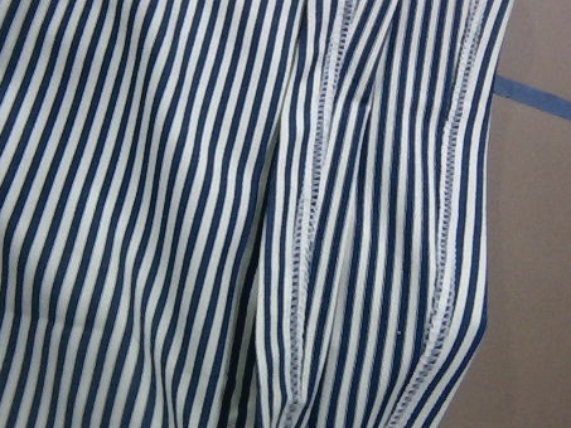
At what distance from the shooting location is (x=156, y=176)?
0.209 metres

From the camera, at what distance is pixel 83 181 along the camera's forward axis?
0.204 metres

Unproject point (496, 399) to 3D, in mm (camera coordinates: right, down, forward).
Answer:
(82, 72, 229)

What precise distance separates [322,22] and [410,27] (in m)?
0.039

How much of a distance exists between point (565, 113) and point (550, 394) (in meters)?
0.126

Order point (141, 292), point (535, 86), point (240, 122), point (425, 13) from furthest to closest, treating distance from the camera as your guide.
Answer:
point (535, 86), point (425, 13), point (240, 122), point (141, 292)

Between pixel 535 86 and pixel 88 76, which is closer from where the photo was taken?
pixel 88 76

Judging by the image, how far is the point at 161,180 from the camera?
0.685 feet

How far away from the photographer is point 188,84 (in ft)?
0.726

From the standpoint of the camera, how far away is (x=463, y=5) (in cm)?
25.7

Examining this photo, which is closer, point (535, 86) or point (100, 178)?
point (100, 178)

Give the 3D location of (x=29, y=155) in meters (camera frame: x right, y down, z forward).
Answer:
(-0.090, -0.021, 0.200)

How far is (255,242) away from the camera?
209mm

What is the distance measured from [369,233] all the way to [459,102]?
71 millimetres

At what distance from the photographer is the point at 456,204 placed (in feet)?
0.749

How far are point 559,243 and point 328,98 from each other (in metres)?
0.119

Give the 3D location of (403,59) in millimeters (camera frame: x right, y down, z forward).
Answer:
(48, -63, 245)

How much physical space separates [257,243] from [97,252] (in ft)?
0.184

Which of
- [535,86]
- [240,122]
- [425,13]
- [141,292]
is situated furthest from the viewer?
[535,86]

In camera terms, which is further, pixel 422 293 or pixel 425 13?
pixel 425 13

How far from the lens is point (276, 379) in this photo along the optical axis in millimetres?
190

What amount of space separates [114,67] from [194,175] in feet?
0.172

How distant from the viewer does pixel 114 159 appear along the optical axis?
21.0 cm
